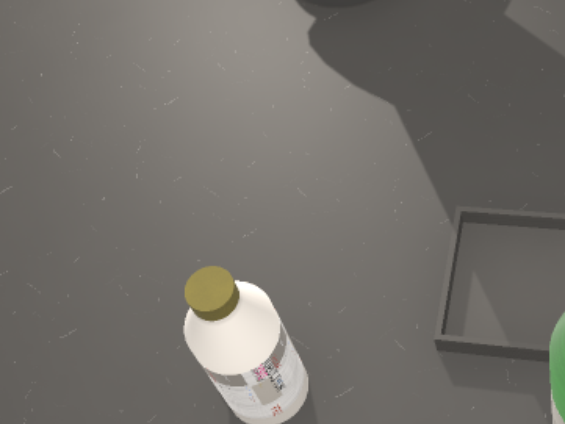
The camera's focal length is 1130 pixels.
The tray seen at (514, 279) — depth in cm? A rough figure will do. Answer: 79 cm
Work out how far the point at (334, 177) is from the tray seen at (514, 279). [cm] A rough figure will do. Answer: 17 cm
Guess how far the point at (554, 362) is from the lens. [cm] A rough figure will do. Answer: 55 cm
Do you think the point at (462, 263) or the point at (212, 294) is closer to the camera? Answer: the point at (212, 294)
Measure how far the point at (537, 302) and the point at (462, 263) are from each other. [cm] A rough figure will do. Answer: 6 cm
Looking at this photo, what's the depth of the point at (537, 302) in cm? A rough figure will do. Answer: 77 cm
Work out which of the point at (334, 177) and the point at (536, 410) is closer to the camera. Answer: the point at (536, 410)
